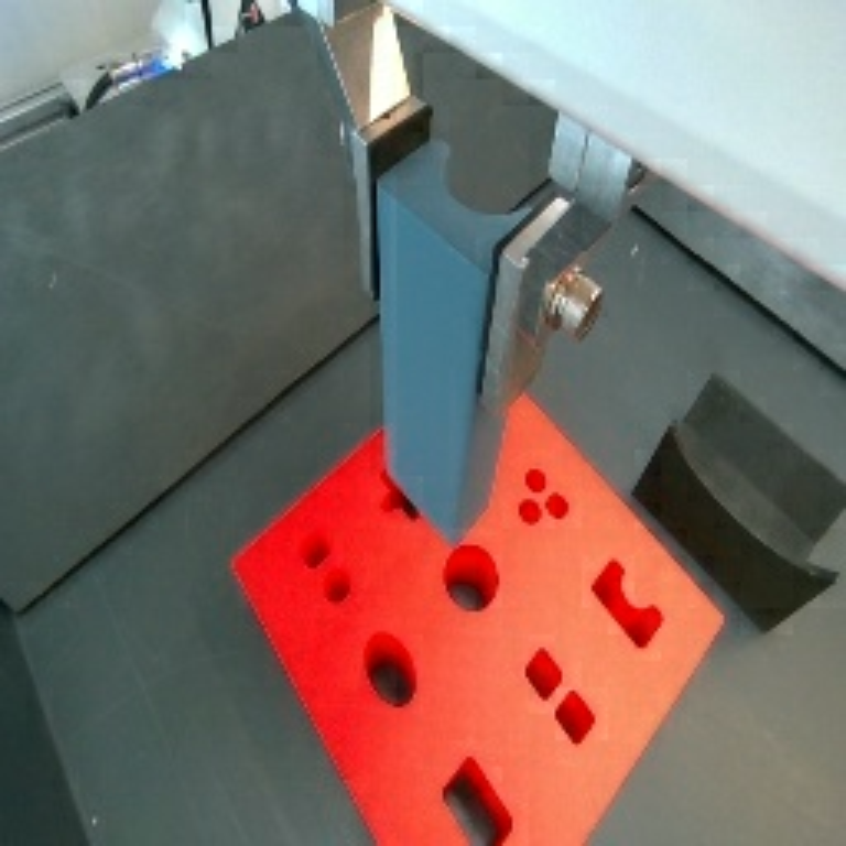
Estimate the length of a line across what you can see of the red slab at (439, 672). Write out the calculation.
True size ≈ 22.5 cm
Edge pixels: (338, 761), (627, 508)
Size in pixels = √((627 − 338)² + (761 − 508)²) = 384 px
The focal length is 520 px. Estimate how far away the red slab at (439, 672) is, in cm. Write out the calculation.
Depth = focal length × true size ÷ size in pixels = 520 × 22.5 ÷ 384 = 30.5 cm
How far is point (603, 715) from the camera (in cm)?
30.0
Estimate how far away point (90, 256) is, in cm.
35.6
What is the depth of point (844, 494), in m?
0.388
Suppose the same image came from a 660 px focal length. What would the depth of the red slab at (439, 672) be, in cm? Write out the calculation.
Depth = focal length × true size ÷ size in pixels = 660 × 22.5 ÷ 384 = 38.7 cm
